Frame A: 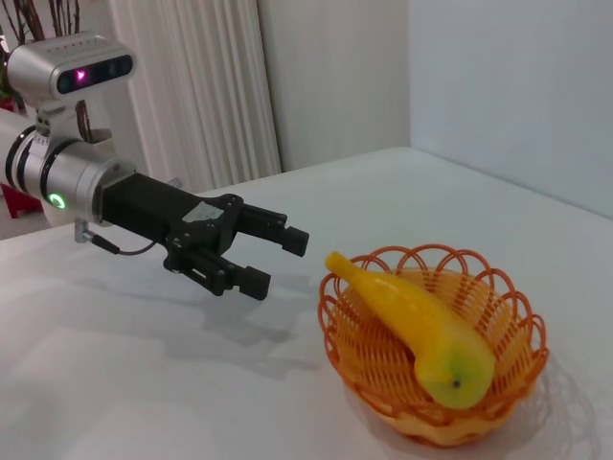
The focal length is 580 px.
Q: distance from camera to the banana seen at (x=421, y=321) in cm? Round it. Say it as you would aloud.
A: thirty-four centimetres
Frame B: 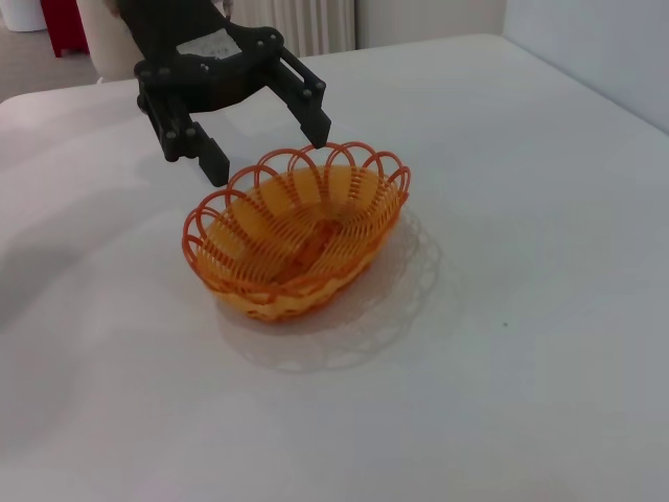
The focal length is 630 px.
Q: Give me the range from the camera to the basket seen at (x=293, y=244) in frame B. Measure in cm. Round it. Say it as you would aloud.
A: forty-four centimetres
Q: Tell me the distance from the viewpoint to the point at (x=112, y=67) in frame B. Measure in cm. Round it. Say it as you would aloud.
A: one hundred sixty centimetres
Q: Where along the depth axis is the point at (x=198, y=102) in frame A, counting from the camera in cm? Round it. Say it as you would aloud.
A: one hundred forty-five centimetres
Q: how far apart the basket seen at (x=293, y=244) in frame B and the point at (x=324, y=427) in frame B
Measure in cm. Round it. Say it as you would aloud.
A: fifteen centimetres
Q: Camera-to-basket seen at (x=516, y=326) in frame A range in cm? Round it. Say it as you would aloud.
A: thirty-five centimetres
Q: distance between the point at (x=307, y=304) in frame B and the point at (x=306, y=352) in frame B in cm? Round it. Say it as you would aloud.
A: three centimetres
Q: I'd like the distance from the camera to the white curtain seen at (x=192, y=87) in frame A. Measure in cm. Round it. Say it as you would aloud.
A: one hundred forty-three centimetres
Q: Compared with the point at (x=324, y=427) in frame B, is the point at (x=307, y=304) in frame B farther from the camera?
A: yep
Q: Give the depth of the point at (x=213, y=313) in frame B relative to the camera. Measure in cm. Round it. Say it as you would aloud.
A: thirty-nine centimetres
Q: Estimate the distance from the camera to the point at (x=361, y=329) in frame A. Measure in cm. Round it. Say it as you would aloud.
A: forty centimetres
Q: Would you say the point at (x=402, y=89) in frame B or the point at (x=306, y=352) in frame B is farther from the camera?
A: the point at (x=402, y=89) in frame B
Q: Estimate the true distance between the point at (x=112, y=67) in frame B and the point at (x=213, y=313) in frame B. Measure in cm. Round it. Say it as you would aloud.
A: one hundred thirty-nine centimetres
